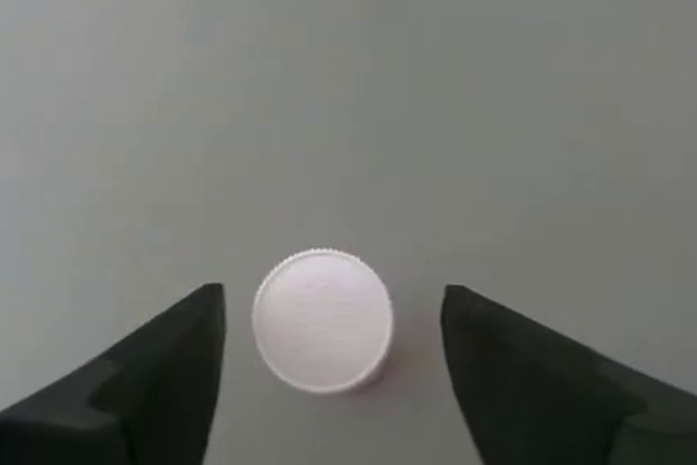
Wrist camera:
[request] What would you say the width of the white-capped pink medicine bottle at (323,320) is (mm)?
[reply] 26 mm
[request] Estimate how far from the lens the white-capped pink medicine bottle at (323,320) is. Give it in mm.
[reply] 97 mm
